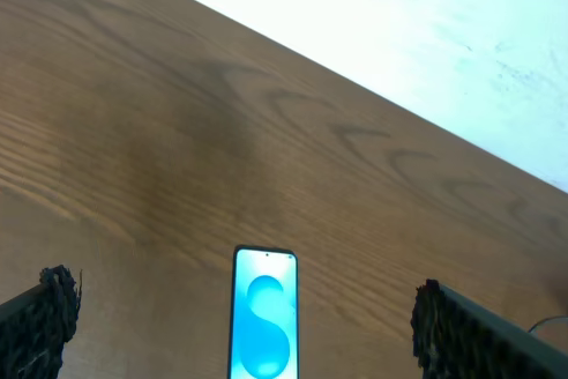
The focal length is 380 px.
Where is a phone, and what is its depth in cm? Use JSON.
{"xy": [263, 309], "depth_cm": 40.0}
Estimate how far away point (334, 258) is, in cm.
46.2
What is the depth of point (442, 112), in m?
0.597
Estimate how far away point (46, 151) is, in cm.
39.0
